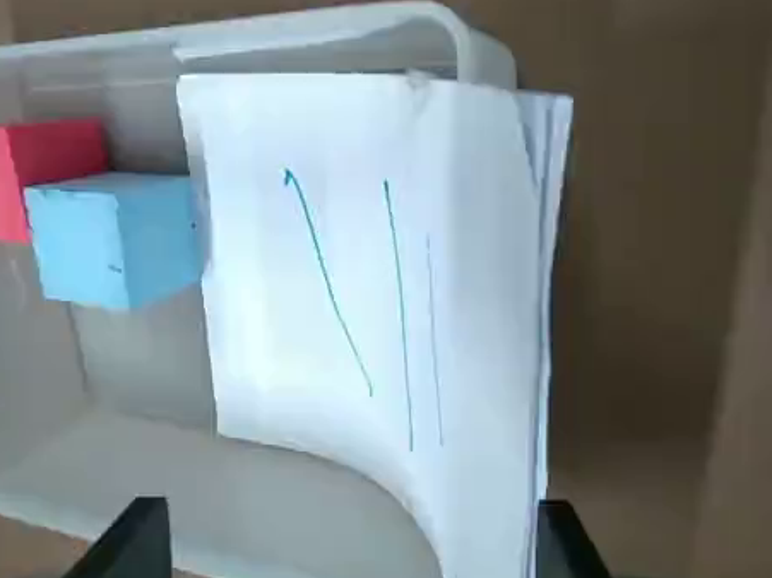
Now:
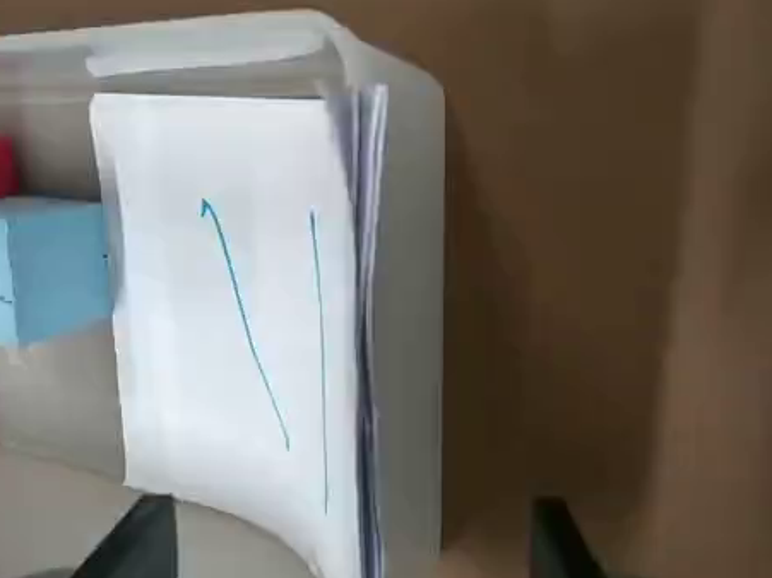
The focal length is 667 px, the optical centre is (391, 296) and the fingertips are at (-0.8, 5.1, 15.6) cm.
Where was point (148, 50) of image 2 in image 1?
[236, 38]
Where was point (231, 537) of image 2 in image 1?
[322, 476]
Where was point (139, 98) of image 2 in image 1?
[221, 77]
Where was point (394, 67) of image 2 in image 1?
[483, 45]
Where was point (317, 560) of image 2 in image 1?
[405, 494]
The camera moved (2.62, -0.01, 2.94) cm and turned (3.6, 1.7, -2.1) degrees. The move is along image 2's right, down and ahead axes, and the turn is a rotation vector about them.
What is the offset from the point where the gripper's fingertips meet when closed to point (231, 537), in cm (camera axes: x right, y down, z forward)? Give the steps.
Match in image 1: (322, 476)
Lens distortion: small
Corrected for the turn = (322, 476) rotated by (-3.6, -1.7, 2.1) degrees = (293, 519)
Disparity in x = 293 - 231 = 62 px
Pixels from centre = 293 - 391 = -98 px
Depth = (focal length × move right - pixels from centre × move ahead) / disparity = (667 × 2.62 - (-98) × 2.94) / 62 = (1747.54 - (-288.12)) / 62 = 2035.66 / 62 = 32.8 cm
Right of the camera = (x - centre x) × depth / focal length = (231 - 391) × 32.8 / 667 = -7.9 cm
Down from the camera = (y - centre y) × depth / focal length = (537 - 296) × 32.8 / 667 = 11.9 cm
Offset = (right, down, depth) - fingertips = (-7.9, 11.9, 32.8) - (-0.8, 5.1, 15.6) = (-7.1, 6.8, 17.2) cm
Between the fingers? no
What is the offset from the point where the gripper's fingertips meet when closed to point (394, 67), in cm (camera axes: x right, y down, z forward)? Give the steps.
Match in image 1: (483, 45)
Lens distortion: small
Corrected for the turn = (483, 45) rotated by (-3.6, -1.7, 2.1) degrees = (469, 96)
Disparity in x = 469 - 394 = 75 px
Pixels from centre = 469 - 391 = 78 px
Depth = (focal length × move right - pixels from centre × move ahead) / disparity = (667 × 2.62 - 78 × 2.94) / 75 = (1747.54 - 229.32) / 75 = 1518.22 / 75 = 20.2 cm
Right of the camera = (x - centre x) × depth / focal length = (394 - 391) × 20.2 / 667 = 0.1 cm
Down from the camera = (y - centre y) × depth / focal length = (67 - 296) × 20.2 / 667 = -6.9 cm
Offset = (right, down, depth) - fingertips = (0.1, -6.9, 20.2) - (-0.8, 5.1, 15.6) = (0.9, -12.0, 4.6) cm
Between the fingers? no
